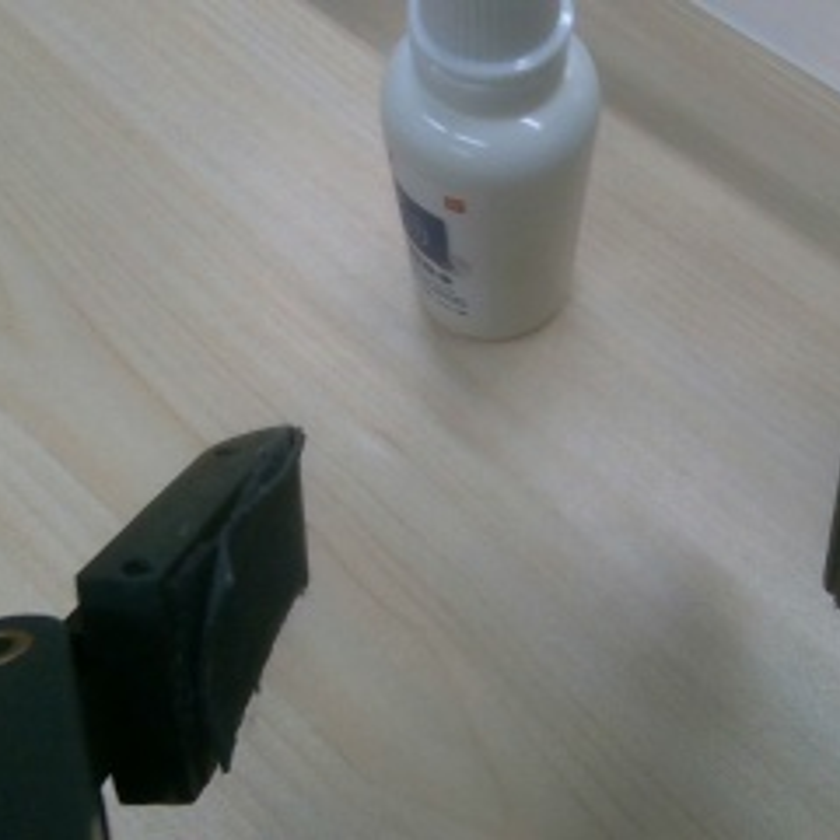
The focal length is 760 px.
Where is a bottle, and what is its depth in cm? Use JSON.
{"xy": [484, 166], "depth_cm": 9.8}
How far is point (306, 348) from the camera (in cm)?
14.7
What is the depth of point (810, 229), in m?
0.154
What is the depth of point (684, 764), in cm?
12.2
